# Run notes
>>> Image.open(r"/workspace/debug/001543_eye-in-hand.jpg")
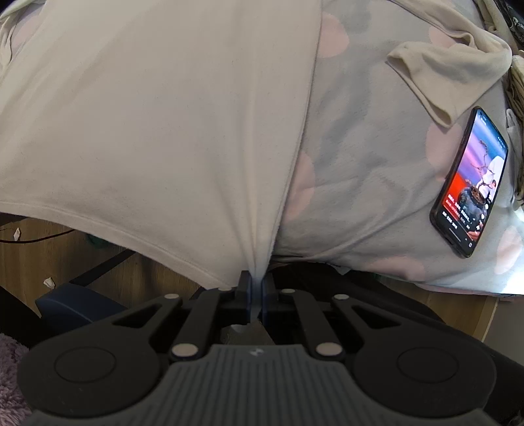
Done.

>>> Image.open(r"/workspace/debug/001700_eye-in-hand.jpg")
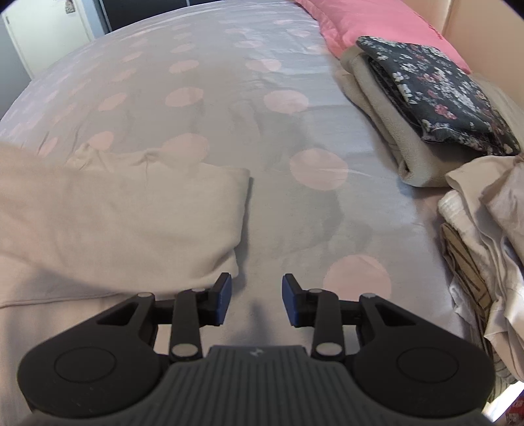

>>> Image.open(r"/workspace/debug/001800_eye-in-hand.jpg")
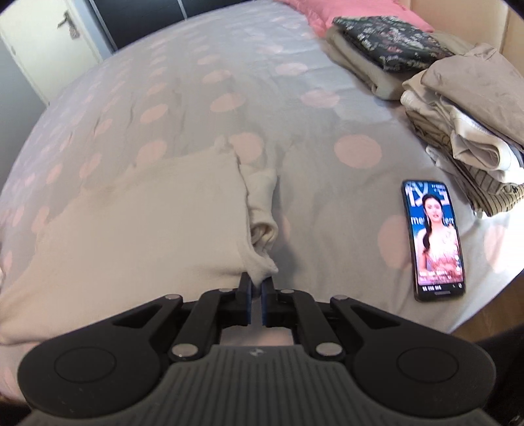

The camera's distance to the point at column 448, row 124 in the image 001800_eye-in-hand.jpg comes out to 9 inches.
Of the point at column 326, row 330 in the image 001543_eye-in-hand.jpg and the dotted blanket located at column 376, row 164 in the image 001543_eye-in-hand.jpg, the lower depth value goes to the point at column 326, row 330 in the image 001543_eye-in-hand.jpg.
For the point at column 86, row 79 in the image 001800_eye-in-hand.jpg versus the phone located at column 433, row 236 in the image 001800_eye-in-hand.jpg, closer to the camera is the phone located at column 433, row 236 in the image 001800_eye-in-hand.jpg.
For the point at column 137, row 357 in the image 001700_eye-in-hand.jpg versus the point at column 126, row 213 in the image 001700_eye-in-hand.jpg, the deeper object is the point at column 126, row 213 in the image 001700_eye-in-hand.jpg.
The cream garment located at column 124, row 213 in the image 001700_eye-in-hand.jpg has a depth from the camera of 10 inches.
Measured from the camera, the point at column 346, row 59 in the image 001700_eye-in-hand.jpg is 14 inches away.
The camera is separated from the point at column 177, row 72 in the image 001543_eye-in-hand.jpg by 7 inches.
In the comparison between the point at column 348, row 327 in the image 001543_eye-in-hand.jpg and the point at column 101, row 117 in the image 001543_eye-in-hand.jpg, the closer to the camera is the point at column 348, row 327 in the image 001543_eye-in-hand.jpg.
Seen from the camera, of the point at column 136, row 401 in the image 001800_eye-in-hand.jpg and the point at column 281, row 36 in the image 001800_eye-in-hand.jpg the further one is the point at column 281, row 36 in the image 001800_eye-in-hand.jpg.
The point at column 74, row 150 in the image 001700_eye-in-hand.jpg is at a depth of 14 inches.
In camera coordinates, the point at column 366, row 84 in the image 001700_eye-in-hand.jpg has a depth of 12 inches.
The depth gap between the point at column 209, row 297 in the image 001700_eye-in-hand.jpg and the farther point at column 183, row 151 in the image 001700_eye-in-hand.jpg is 9 inches.
